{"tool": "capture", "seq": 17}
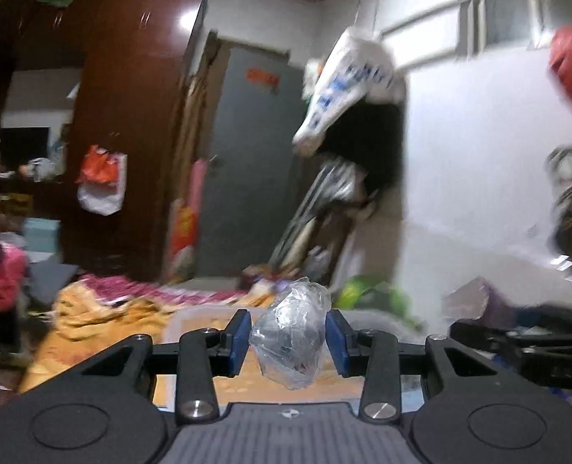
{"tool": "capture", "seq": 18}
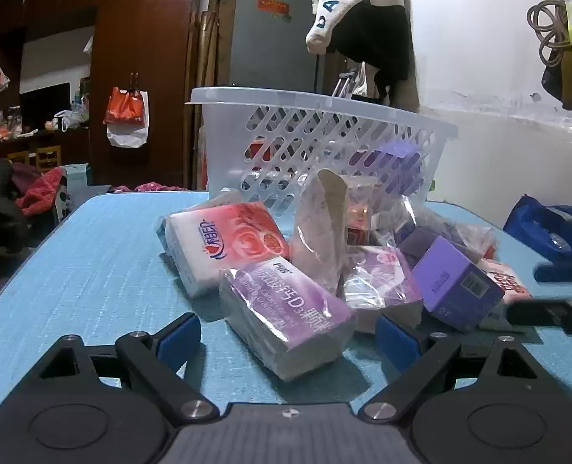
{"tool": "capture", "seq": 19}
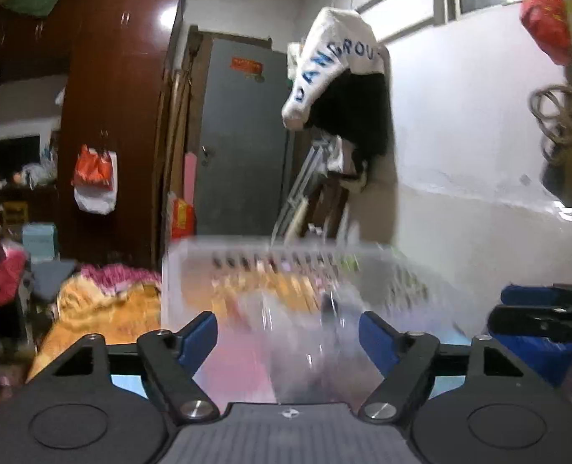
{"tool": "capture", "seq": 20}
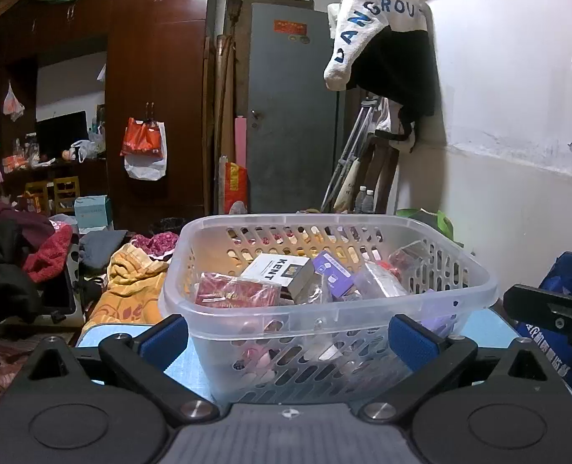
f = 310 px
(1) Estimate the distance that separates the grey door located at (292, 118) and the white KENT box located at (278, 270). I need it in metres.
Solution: 2.36 m
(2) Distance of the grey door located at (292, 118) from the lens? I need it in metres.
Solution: The depth is 2.41 m.
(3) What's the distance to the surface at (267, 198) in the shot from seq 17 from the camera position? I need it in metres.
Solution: Looks like 2.59 m.
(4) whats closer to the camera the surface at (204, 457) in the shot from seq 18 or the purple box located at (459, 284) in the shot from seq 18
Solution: The closer one is the surface at (204, 457) in the shot from seq 18.
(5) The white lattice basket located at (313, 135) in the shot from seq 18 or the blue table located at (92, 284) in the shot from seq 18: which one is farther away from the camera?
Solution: The white lattice basket is more distant.
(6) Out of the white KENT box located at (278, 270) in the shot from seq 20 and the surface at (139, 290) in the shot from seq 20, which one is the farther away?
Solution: The surface at (139, 290) in the shot from seq 20.
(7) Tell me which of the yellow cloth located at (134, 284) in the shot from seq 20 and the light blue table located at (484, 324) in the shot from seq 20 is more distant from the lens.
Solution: The yellow cloth.
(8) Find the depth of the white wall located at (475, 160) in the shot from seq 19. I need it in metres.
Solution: About 0.82 m.
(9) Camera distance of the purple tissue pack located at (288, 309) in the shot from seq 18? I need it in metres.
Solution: The depth is 0.13 m.
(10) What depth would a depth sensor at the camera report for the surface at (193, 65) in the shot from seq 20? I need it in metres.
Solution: 1.89 m, roughly.
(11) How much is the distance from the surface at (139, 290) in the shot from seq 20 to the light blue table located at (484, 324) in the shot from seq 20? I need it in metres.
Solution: 0.91 m
